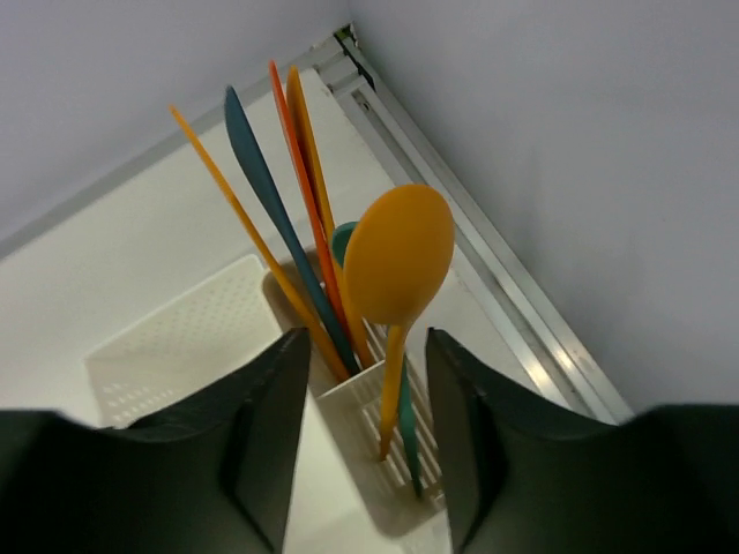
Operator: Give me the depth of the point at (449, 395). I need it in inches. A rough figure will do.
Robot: Approx. 4 inches.
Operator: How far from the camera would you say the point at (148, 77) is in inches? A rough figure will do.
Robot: Approx. 15 inches.
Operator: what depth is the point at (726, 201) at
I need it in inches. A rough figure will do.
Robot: Approx. 6 inches.
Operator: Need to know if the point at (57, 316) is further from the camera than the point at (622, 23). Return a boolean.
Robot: True
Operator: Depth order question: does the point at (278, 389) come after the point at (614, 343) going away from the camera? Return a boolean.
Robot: False
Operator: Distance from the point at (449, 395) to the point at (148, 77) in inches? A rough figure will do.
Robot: Approx. 16 inches.
